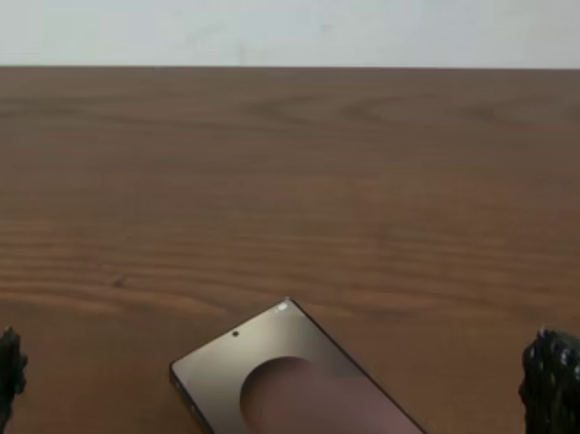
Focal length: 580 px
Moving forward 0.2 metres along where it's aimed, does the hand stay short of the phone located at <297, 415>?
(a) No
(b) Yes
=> a
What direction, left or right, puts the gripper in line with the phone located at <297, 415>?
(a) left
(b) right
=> b
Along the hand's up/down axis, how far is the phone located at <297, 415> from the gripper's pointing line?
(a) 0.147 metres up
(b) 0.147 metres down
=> b
